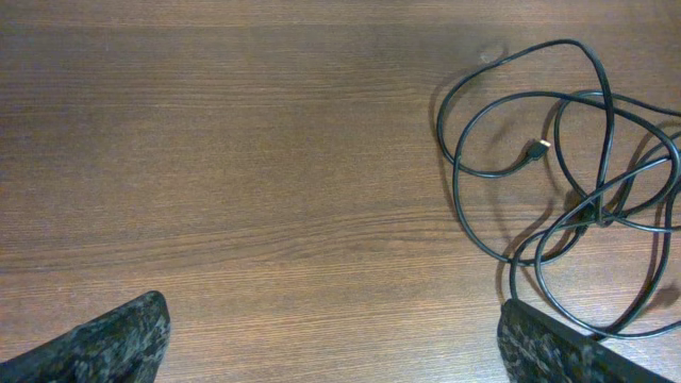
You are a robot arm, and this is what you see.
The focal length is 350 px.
Operator: I'm aiming for the small plug seen at (537, 149): left or right from here?
Robot: right
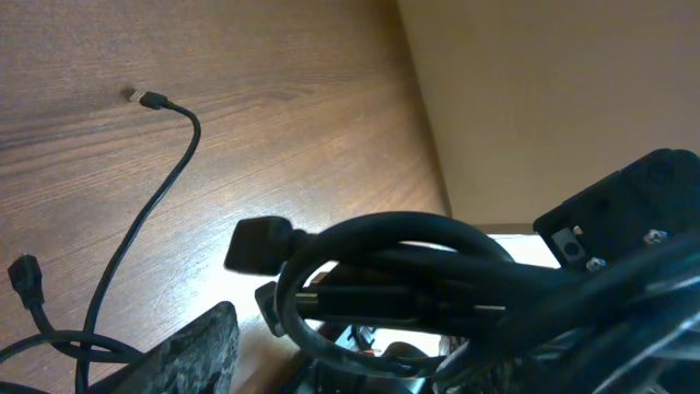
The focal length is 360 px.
Operator: I'm aiming for the small plug seen at (149, 99): left or right from here?
Robot: left
